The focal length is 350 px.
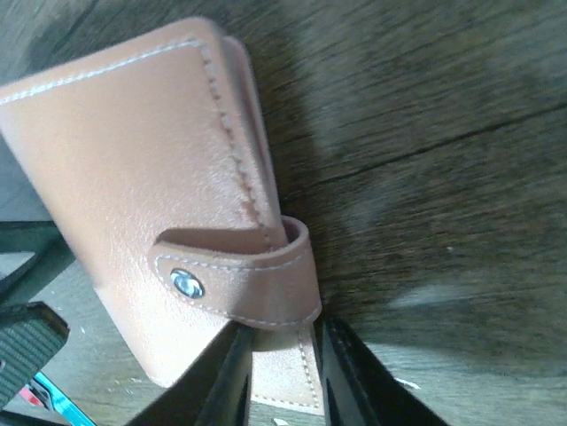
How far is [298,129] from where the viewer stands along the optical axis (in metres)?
0.073

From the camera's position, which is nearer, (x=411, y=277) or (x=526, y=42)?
(x=526, y=42)

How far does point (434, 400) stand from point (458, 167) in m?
0.069

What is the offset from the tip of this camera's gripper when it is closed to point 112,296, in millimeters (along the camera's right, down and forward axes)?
(-56, -7, 15)

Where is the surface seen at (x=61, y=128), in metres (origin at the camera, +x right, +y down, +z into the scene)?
(-0.051, -0.020, 0.080)

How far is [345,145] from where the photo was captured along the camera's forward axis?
0.071 meters

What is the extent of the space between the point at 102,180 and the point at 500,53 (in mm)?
84

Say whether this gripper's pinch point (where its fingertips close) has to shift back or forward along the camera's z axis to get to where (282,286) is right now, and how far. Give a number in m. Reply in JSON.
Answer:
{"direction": "back", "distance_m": 0.020}

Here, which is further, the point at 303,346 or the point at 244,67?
the point at 303,346

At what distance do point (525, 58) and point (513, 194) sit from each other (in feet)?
0.075

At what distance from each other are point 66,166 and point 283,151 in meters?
0.055

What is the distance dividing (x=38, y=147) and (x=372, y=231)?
8.5 cm

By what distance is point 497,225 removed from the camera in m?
0.065

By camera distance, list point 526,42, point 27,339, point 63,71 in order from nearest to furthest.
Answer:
point 526,42, point 63,71, point 27,339

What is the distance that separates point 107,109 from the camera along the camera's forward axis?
0.072 m

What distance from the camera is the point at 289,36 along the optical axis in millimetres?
65

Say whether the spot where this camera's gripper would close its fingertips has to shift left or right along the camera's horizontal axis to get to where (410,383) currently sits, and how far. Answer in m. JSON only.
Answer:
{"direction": "right", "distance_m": 0.034}

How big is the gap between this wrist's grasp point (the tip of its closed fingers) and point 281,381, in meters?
0.015

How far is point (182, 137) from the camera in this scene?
0.068 m

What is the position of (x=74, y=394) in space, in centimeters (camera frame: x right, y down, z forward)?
(-15.4, 13.5, 25.5)

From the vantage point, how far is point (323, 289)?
9.3cm

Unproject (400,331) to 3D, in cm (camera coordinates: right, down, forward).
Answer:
(3.0, 3.0, 8.8)

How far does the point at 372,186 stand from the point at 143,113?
0.161ft

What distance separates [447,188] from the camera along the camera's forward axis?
0.066m

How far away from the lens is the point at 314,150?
0.074m

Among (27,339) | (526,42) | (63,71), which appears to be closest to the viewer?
(526,42)
